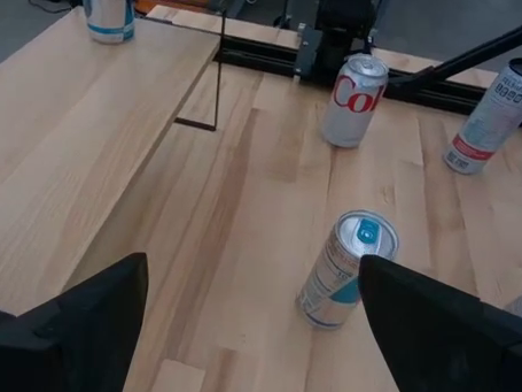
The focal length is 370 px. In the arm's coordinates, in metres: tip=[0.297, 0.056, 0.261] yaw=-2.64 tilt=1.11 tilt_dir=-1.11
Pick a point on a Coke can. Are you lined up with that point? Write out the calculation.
Coke can: at (360, 82)
Spot straight below the gripper: below the picture
Gap right in the picture ≈ 0.170 m
Gap up in the picture ≈ 0.394 m
Picture right, in the arm's axes = (cos(yaw), sin(yaw)) = (cos(-2.64), sin(-2.64)) = (-0.877, -0.481)
Picture up, in the arm's axes = (-sin(yaw), cos(yaw)) = (0.481, -0.877)
Move = gap right × picture right + gap up × picture up = 0.170 × (-0.877, -0.481) + 0.394 × (0.481, -0.877) = (0.040, -0.427) m
Target = tip + move = (0.297, 0.056) + (0.040, -0.427) = (0.337, -0.371) m
Distance to move = √(0.040² + (-0.427)²) = 0.429 m
Lined up (within 0.02 m)? 0.429 ≥ 0.02, so no
